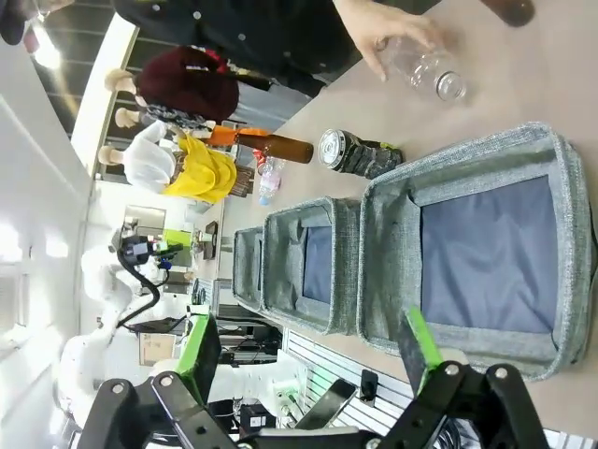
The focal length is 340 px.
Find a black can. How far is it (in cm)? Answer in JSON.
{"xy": [355, 152], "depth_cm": 46.1}
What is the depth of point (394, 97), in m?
0.538
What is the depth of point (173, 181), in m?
2.370
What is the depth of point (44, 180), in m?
2.920
